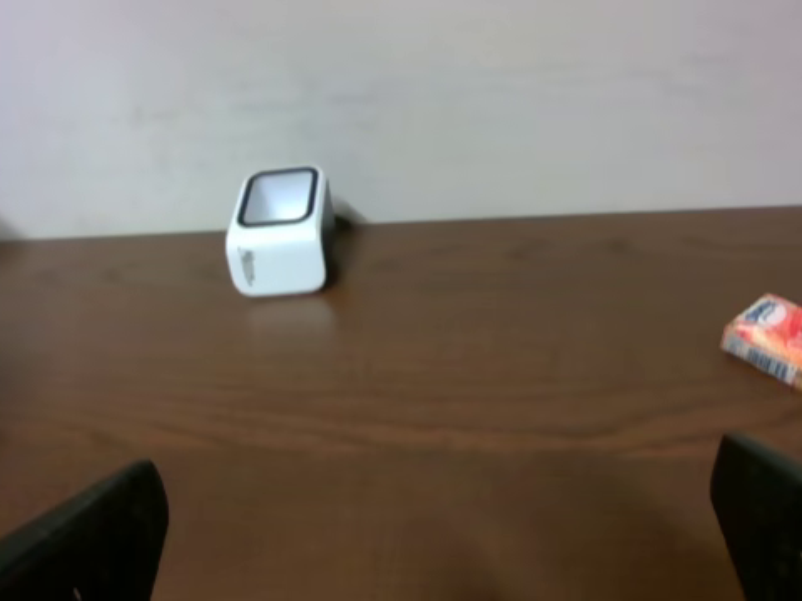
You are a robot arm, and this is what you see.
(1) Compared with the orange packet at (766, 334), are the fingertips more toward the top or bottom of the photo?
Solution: Bottom.
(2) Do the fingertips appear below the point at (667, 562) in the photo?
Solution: No.
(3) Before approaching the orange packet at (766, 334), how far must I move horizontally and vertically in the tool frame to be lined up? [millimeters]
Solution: Right 216 millimetres and down 93 millimetres.
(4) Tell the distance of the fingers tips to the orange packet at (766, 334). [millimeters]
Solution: Approx. 331 millimetres.
